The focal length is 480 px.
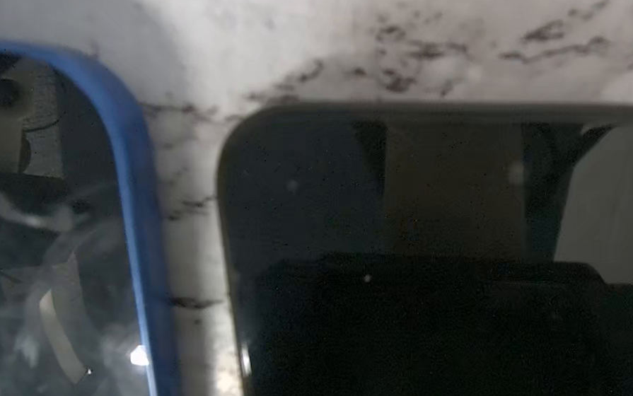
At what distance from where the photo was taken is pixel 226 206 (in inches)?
3.02

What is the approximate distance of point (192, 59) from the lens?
0.078 metres

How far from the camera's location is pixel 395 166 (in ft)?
0.228

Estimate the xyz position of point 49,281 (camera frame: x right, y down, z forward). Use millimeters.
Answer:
(-39, 12, 81)

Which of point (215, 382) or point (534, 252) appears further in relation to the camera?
point (215, 382)

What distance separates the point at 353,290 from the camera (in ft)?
0.243

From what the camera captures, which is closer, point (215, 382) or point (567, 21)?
point (567, 21)

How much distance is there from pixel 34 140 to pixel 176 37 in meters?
0.023

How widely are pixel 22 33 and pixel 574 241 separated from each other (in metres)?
0.085

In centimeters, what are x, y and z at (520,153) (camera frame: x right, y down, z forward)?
(2.9, -0.6, 6.5)

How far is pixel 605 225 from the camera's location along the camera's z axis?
64 mm

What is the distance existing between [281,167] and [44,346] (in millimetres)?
47

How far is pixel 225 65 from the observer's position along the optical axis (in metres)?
0.077

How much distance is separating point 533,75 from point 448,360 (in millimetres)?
43

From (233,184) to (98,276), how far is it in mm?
24

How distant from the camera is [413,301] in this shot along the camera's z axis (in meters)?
0.072

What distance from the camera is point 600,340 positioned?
67 millimetres

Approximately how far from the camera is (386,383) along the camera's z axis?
0.249 feet

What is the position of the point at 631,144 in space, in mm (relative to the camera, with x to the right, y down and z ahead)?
(45, -8, 61)

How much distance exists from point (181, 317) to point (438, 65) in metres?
0.058
